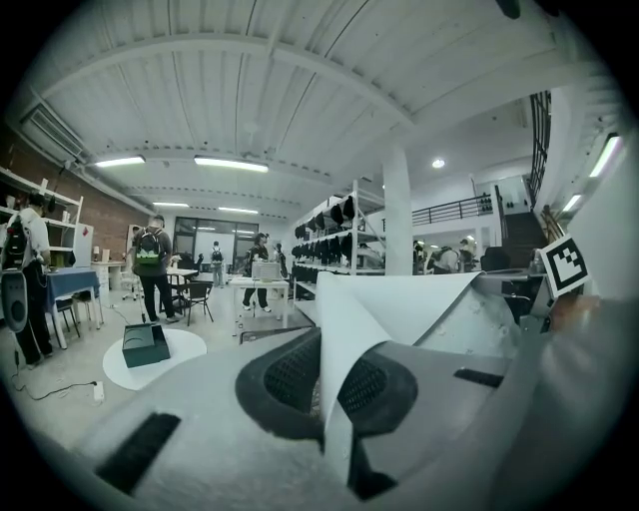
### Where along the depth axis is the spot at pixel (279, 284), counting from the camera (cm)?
Depth: 209.0 cm.

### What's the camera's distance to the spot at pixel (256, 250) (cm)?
I'd say 292.8 cm.

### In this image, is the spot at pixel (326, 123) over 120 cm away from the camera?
yes

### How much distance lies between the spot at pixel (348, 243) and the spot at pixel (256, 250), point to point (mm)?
It comes to 2103 mm.

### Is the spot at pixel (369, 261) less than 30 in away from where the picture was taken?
no

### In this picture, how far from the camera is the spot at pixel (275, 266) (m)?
I'd say 2.245 m.

